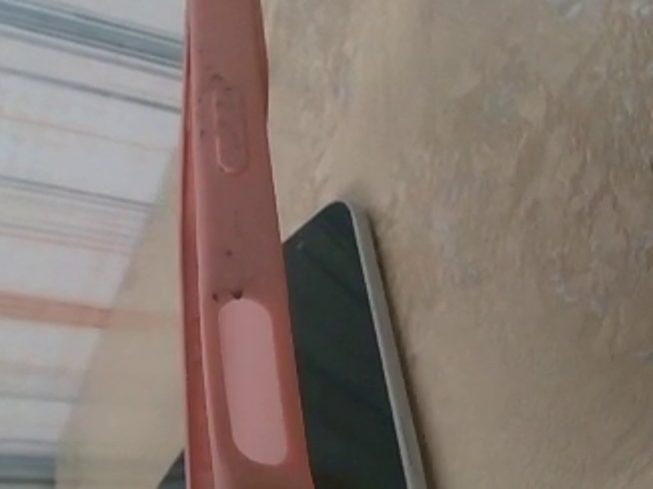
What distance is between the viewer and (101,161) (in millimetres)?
526

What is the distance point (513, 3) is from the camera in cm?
22.3

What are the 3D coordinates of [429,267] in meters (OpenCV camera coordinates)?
(0.031, 0.007, 0.240)

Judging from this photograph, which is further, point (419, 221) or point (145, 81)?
point (145, 81)

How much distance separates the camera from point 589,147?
0.617 ft

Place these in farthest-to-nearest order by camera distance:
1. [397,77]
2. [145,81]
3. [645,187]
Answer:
1. [145,81]
2. [397,77]
3. [645,187]

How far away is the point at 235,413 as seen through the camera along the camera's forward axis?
3.07 inches

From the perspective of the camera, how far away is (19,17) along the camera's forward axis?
43.6cm

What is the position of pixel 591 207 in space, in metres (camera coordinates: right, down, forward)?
(0.061, -0.008, 0.185)

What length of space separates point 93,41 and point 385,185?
0.854 feet

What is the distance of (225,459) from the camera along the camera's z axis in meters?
0.075

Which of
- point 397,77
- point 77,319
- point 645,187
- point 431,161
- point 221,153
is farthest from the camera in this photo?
point 77,319

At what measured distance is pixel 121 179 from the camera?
0.540 meters

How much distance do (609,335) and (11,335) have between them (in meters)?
0.584

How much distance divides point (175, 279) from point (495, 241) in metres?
0.306

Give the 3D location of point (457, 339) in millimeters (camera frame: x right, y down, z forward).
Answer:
(36, 27, 222)

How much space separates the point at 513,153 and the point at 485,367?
57 mm

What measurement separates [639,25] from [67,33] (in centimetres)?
35.2

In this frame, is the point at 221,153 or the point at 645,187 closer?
the point at 221,153

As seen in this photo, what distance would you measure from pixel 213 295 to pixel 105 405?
569 millimetres

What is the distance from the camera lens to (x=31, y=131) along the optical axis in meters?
0.497

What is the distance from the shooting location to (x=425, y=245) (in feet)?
0.800

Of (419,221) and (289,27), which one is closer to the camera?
(419,221)
